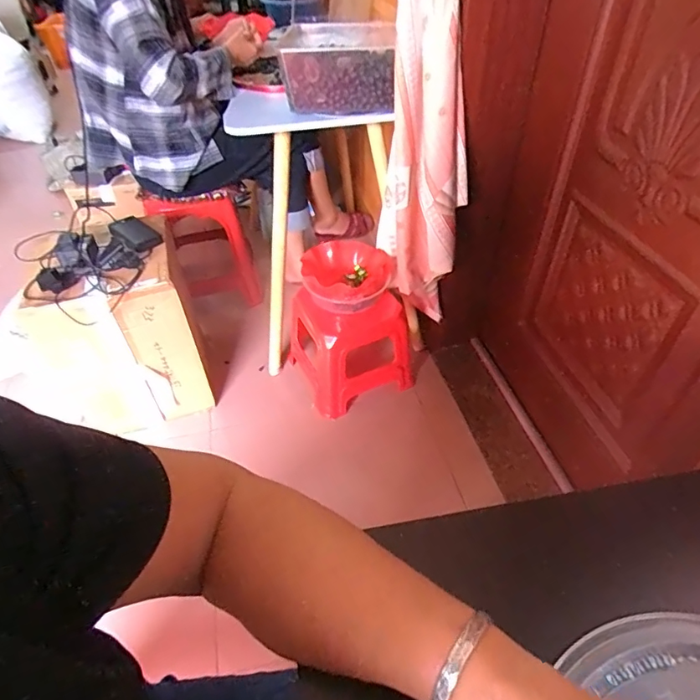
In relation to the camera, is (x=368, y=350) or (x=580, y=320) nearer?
(x=580, y=320)

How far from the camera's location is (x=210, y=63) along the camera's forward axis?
1.282 meters

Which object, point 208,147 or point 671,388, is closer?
point 671,388

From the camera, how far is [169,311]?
1.162 metres

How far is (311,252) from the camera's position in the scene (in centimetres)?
141.2

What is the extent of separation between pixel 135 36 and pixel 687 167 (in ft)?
3.858

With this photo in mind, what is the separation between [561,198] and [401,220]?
37.5 cm

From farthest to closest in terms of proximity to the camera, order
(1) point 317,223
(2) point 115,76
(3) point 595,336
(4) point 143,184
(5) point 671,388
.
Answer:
(1) point 317,223 > (4) point 143,184 > (2) point 115,76 > (3) point 595,336 > (5) point 671,388

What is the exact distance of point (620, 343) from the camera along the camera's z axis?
3.238ft

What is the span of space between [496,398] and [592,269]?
517mm

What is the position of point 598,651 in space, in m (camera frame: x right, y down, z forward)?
(0.152, 0.184, 0.299)

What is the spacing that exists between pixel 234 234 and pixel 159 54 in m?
0.608

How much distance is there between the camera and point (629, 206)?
2.914 feet

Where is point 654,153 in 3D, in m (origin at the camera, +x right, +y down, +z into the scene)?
(0.498, -0.321, 0.798)

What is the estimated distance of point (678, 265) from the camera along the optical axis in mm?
811

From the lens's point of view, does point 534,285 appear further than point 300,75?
Yes

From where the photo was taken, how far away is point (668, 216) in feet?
2.614

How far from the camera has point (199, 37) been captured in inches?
59.04

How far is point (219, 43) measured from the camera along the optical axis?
1.287 m

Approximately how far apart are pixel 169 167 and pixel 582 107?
1028 mm

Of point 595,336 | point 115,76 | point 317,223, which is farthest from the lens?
point 317,223

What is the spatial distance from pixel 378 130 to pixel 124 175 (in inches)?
43.40

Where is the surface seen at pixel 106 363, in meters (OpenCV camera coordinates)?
(-0.611, 0.035, 1.227)
